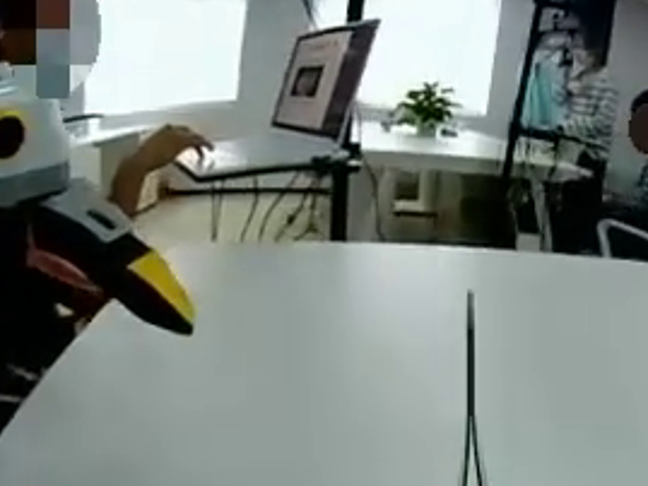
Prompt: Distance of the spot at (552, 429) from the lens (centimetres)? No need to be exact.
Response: 33 cm.

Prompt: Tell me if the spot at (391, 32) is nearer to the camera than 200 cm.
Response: No.

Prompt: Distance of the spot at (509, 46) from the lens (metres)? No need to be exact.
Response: 4.09 m.

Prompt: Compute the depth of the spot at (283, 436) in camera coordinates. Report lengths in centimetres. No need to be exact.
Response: 34 cm.

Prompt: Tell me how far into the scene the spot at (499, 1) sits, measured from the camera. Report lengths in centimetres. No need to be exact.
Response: 402 cm.

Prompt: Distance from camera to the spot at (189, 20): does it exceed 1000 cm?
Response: No.

